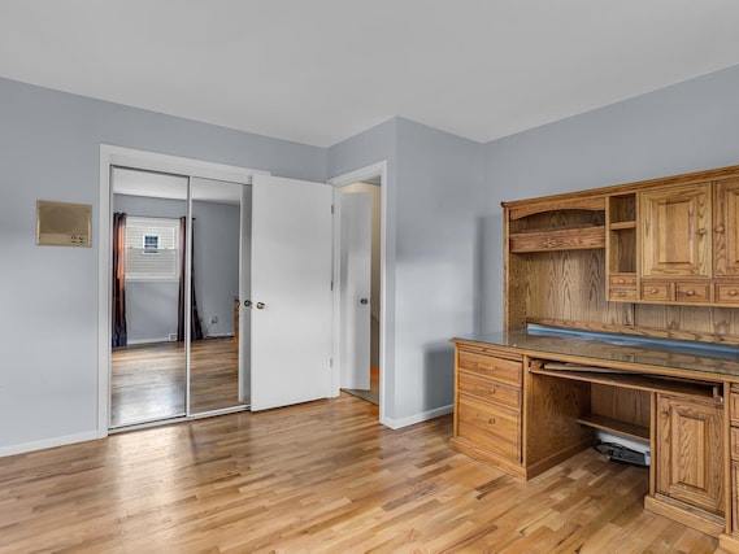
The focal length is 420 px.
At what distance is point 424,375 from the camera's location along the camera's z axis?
3.48 m

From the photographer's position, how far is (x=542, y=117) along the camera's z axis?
3271 millimetres

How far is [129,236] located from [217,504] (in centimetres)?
218

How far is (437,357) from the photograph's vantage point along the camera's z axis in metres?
3.58

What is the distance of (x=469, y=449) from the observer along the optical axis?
110 inches

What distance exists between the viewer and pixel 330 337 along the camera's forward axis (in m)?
4.02

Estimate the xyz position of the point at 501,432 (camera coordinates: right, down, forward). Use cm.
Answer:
(82, 97, 261)

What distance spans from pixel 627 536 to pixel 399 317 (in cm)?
190

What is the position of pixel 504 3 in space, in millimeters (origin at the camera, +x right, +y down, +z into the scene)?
(616, -1249, 1917)

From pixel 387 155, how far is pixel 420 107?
1.47ft

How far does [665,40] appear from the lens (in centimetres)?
219

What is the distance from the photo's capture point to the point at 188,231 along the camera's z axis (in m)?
3.41

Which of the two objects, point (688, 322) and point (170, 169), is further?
point (170, 169)

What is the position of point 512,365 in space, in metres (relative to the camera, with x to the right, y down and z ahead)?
(0.87, 0.54, 2.57)

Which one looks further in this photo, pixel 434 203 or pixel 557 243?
pixel 434 203

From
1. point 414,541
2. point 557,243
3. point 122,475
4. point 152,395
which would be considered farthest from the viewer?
point 152,395

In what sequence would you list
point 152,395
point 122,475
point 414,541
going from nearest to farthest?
point 414,541 < point 122,475 < point 152,395

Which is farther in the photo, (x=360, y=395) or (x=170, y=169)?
(x=360, y=395)

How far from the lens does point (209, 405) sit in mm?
3602

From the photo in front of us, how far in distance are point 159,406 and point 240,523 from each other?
5.98 feet

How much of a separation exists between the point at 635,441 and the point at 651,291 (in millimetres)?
1075

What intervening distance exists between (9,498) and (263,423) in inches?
60.6

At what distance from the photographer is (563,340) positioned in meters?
2.83
